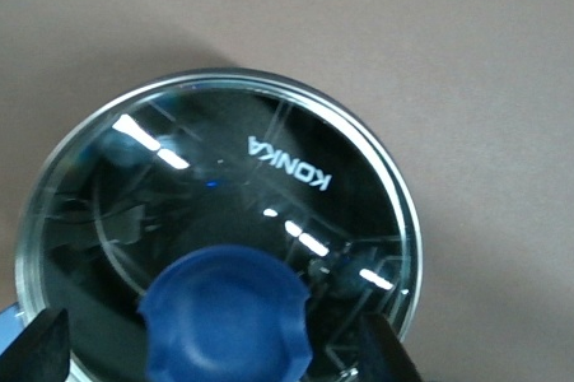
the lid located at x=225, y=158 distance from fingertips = 7 centimeters
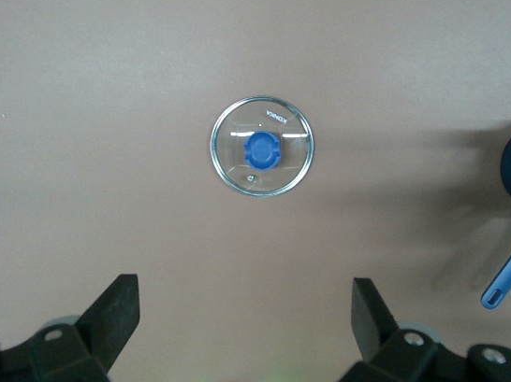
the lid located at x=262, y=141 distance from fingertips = 41 centimeters
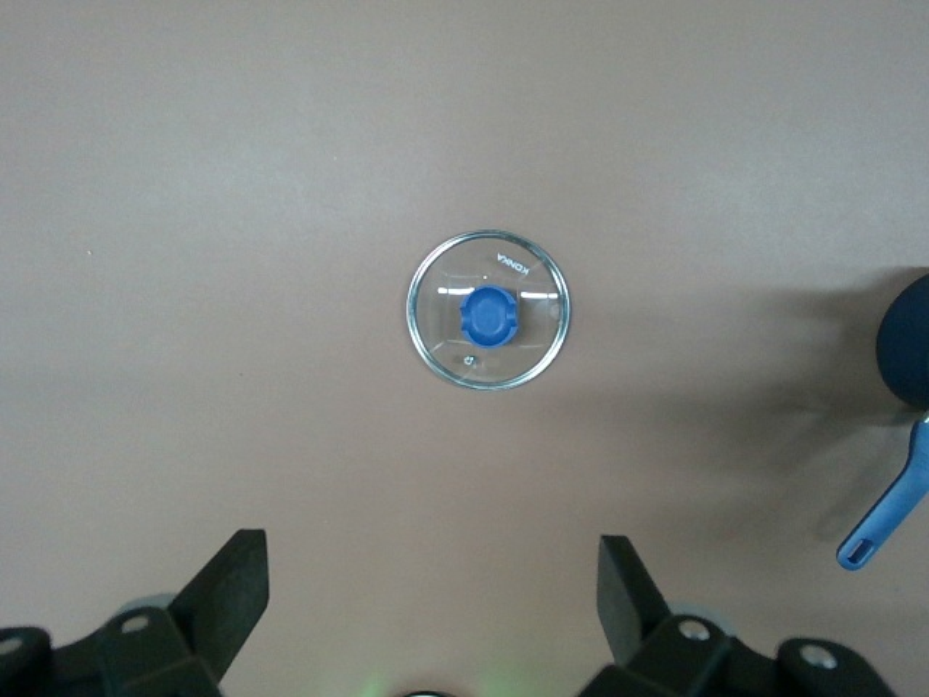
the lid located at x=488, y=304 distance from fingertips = 40 centimeters
